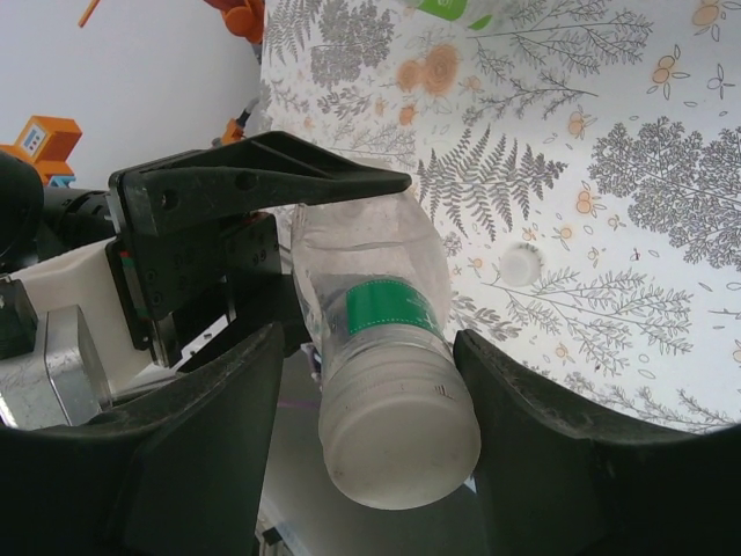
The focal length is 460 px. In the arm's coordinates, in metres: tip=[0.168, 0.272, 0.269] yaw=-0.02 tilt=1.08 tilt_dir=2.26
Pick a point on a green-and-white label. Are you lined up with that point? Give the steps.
Green-and-white label: at (376, 301)
Spot straight below the gripper: (367, 334)
Error right in the image ≈ 0.006 m
Error up in the image ≈ 0.012 m
Image right, in the arm's axes = (cos(yaw), sin(yaw)) = (cos(-0.02), sin(-0.02)) = (1.000, -0.020)
Image up, in the arm's axes = (-sin(yaw), cos(yaw)) = (0.020, 1.000)
Move = error right * image right + error up * image up = 0.006 * (1.000, -0.020) + 0.012 * (0.020, 1.000) = (0.006, 0.012) m
New position = tip + move = (0.168, 0.272) + (0.006, 0.012) = (0.174, 0.284) m
Length of the move = sqrt(0.006^2 + 0.012^2) = 0.013 m
Lined up (within 0.02 m)? 0.013 < 0.02, so yes
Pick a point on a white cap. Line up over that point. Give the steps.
White cap: at (400, 434)
Spot straight below the gripper: (367, 334)
Error right in the image ≈ 0.040 m
Error up in the image ≈ -0.011 m
Image right, in the arm's axes = (cos(yaw), sin(yaw)) = (cos(-0.02), sin(-0.02)) = (1.000, -0.020)
Image up, in the arm's axes = (-sin(yaw), cos(yaw)) = (0.020, 1.000)
Move = error right * image right + error up * image up = 0.040 * (1.000, -0.020) + (-0.011) * (0.020, 1.000) = (0.040, -0.012) m
New position = tip + move = (0.168, 0.272) + (0.040, -0.012) = (0.208, 0.260) m
Length of the move = sqrt(0.040^2 + (-0.012)^2) = 0.042 m
Already lined up (within 0.02 m)? 0.042 >= 0.02, so no
